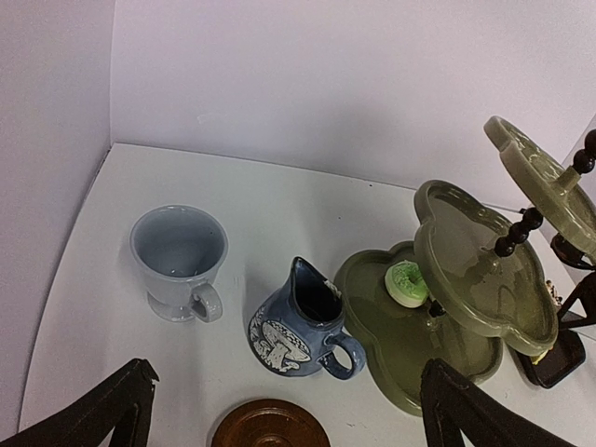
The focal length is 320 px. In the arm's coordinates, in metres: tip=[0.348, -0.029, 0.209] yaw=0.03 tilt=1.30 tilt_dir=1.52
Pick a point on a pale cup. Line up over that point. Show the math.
Pale cup: at (177, 261)
Spot straight below the gripper: below the picture
Offset right in the picture ≈ -0.071 m
Offset up in the picture ≈ 0.170 m
Picture right, in the arm's axes = (cos(yaw), sin(yaw)) = (cos(0.03), sin(0.03)) = (1.000, 0.030)
Picture up, in the arm's axes = (-sin(yaw), cos(yaw)) = (-0.030, 1.000)
Move = offset right * picture right + offset up * picture up = -0.071 * (1.000, 0.030) + 0.170 * (-0.030, 1.000) = (-0.076, 0.168) m
Goal = tip + move = (0.348, -0.029) + (-0.076, 0.168) = (0.272, 0.139) m
Length of the move = sqrt((-0.076)^2 + 0.168^2) = 0.184 m
Lined up already (within 0.02 m)? 0.184 >= 0.02, so no
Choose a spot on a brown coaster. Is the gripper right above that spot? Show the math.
Brown coaster: at (270, 436)
Spot straight below the gripper: below the picture
Offset right in the picture ≈ 0.043 m
Offset up in the picture ≈ 0.016 m
Picture right, in the arm's axes = (cos(yaw), sin(yaw)) = (cos(0.03), sin(0.03)) = (1.000, 0.030)
Picture up, in the arm's axes = (-sin(yaw), cos(yaw)) = (-0.030, 1.000)
Move = offset right * picture right + offset up * picture up = 0.043 * (1.000, 0.030) + 0.016 * (-0.030, 1.000) = (0.043, 0.017) m
Goal = tip + move = (0.348, -0.029) + (0.043, 0.017) = (0.391, -0.012) m
Length of the move = sqrt(0.043^2 + 0.017^2) = 0.046 m
Lined up (within 0.02 m)? 0.046 >= 0.02, so no
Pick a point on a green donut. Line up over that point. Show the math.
Green donut: at (406, 282)
Spot straight below the gripper: below the picture
Offset right in the picture ≈ 0.214 m
Offset up in the picture ≈ 0.208 m
Picture right, in the arm's axes = (cos(yaw), sin(yaw)) = (cos(0.03), sin(0.03)) = (1.000, 0.030)
Picture up, in the arm's axes = (-sin(yaw), cos(yaw)) = (-0.030, 1.000)
Move = offset right * picture right + offset up * picture up = 0.214 * (1.000, 0.030) + 0.208 * (-0.030, 1.000) = (0.208, 0.214) m
Goal = tip + move = (0.348, -0.029) + (0.208, 0.214) = (0.556, 0.185) m
Length of the move = sqrt(0.208^2 + 0.214^2) = 0.298 m
Lined up already (within 0.02 m)? 0.298 >= 0.02, so no
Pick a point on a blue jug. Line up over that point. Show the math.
Blue jug: at (303, 326)
Spot straight below the gripper: below the picture
Offset right in the picture ≈ 0.052 m
Offset up in the picture ≈ 0.100 m
Picture right, in the arm's axes = (cos(yaw), sin(yaw)) = (cos(0.03), sin(0.03)) = (1.000, 0.030)
Picture up, in the arm's axes = (-sin(yaw), cos(yaw)) = (-0.030, 1.000)
Move = offset right * picture right + offset up * picture up = 0.052 * (1.000, 0.030) + 0.100 * (-0.030, 1.000) = (0.049, 0.102) m
Goal = tip + move = (0.348, -0.029) + (0.049, 0.102) = (0.397, 0.073) m
Length of the move = sqrt(0.049^2 + 0.102^2) = 0.113 m
Lined up already (within 0.02 m)? 0.113 >= 0.02, so no
